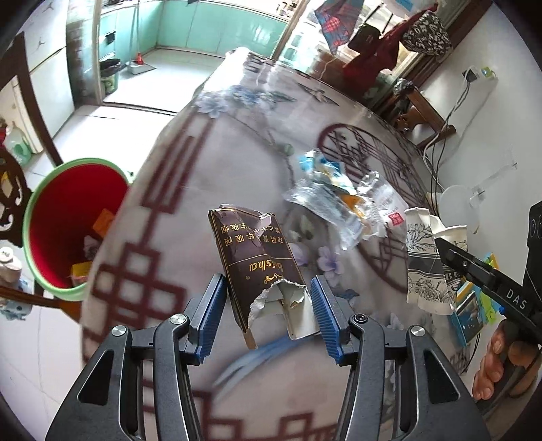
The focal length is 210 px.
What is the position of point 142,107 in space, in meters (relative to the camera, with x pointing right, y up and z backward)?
(-0.937, 0.859, -1.171)

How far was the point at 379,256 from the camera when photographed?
29.8 centimetres

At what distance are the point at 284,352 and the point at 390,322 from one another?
18.6cm

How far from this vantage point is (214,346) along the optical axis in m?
0.17

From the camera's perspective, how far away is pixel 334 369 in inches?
7.62

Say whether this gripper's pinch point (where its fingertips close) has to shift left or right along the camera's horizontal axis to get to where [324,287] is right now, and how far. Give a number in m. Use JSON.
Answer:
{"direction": "right", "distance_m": 0.030}

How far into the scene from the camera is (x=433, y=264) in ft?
0.39

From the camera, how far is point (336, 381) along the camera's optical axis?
187 mm

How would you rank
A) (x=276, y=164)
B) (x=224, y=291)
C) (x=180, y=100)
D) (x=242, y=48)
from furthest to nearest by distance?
1. (x=180, y=100)
2. (x=242, y=48)
3. (x=276, y=164)
4. (x=224, y=291)

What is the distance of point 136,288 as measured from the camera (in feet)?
0.53

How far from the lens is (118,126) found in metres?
1.04

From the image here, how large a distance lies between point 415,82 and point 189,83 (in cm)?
175.7

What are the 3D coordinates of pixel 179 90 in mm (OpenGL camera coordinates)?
(-743, 1122, -1385)

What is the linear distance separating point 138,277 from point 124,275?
0.01 metres

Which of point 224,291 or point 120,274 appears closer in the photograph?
point 224,291

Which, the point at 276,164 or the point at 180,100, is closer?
the point at 276,164

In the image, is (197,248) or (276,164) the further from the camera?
(276,164)

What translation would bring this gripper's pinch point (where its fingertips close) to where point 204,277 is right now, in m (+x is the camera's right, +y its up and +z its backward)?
(-0.061, -0.019, -0.062)

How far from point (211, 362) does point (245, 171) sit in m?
0.23

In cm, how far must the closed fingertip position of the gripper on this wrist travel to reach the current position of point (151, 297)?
11.8

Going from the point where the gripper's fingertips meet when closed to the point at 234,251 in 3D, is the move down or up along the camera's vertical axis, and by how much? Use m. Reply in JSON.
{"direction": "up", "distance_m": 0.019}

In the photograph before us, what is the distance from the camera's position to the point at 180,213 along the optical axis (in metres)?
0.21

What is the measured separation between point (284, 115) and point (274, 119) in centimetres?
3.4

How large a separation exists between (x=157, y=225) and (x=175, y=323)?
0.15m

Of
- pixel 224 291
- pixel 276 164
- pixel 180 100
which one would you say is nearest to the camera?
pixel 224 291

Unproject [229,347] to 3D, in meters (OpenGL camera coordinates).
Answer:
(-0.036, -0.119, -0.171)

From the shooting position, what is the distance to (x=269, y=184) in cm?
27.3
